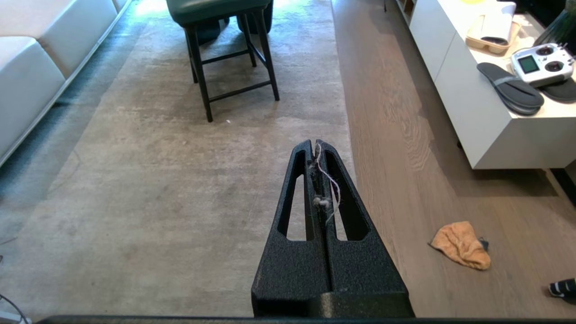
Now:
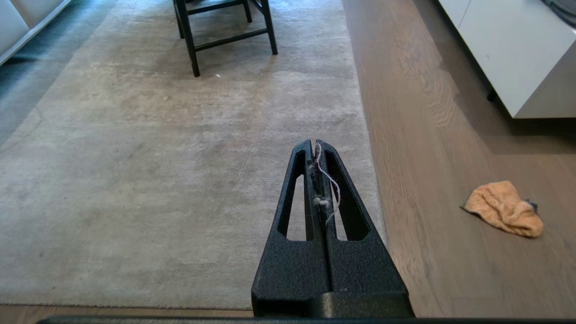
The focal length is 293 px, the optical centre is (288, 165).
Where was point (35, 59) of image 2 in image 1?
[68, 103]
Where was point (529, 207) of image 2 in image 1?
[480, 245]
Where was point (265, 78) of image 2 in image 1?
[269, 124]
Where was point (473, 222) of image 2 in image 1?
[437, 257]
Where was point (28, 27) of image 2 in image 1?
[64, 78]
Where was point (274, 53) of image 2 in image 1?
[276, 99]
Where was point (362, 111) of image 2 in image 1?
[351, 157]
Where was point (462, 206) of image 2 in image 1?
[429, 243]
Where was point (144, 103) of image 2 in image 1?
[166, 147]
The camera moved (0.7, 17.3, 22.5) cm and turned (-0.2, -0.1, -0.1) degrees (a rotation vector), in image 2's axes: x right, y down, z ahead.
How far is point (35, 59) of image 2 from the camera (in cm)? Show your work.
Same point in image 1: (68, 103)
Lens distortion: small
With the camera's turn undone = (68, 103) rotated by (0.2, 0.1, 0.1) degrees = (69, 102)
Shift in y = 102 − 59 = 43 px
Pixels from centre = 102 − 165 = -63 px
Depth = (focal length × move down − pixels from centre × move ahead) / shift = (293 × 17.3 − (-63) × 22.5) / 43 = (5068.9 − (-1417.5)) / 43 = 6486.4 / 43 = 150.8 cm
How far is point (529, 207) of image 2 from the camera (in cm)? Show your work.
Same point in image 1: (480, 245)
Lens distortion: small
With the camera's turn undone = (480, 245) rotated by (0.2, 0.1, 0.1) degrees = (480, 244)
Shift in x = 480 − 529 = -49 px
Pixels from centre = 480 − 288 = 192 px
Depth = (focal length × move right − pixels from centre × move ahead) / shift = (293 × 0.7 − 192 × 22.5) / (-49) = (205.1 − 4320) / (-49) = -4114.9 / (-49) = 84.0 cm
